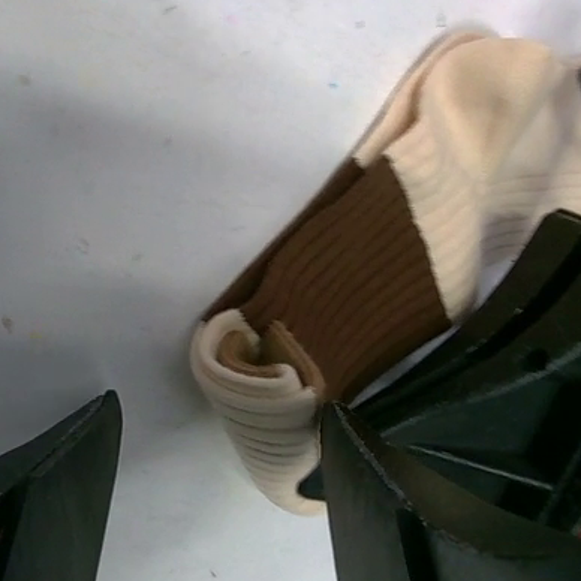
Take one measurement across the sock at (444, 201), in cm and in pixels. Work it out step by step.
True size ≈ 16.3 cm
Opposite edges: (232, 439), (566, 66)
Apparent size = sqrt((566 - 232)^2 + (439 - 66)^2) = 501 px
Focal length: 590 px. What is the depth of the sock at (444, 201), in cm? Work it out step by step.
Depth = focal length * true size / apparent size = 590 * 16.3 / 501 = 19.2 cm
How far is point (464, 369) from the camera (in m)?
0.18
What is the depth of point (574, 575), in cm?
4.1
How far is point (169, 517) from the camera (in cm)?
18.6
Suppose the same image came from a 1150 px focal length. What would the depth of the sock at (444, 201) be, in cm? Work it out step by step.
Depth = focal length * true size / apparent size = 1150 * 16.3 / 501 = 37.4 cm
